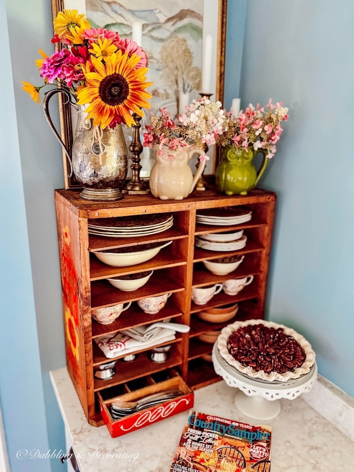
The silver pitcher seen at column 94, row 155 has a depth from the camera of 117 cm.
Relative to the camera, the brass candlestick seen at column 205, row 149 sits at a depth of 136 cm.
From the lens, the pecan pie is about 131 cm away.
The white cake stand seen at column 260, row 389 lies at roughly 122 cm from the camera.
